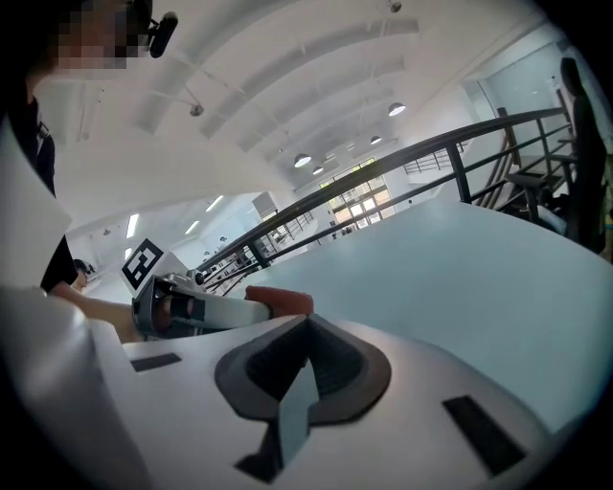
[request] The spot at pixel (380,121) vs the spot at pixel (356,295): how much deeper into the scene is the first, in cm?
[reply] 419 cm
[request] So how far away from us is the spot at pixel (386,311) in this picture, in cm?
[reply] 22 cm
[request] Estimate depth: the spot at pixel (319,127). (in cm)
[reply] 425 cm
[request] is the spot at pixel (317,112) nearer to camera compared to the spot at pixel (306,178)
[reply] yes
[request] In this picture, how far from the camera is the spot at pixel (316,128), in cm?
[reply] 425 cm
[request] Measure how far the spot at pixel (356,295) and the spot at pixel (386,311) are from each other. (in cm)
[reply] 9 cm
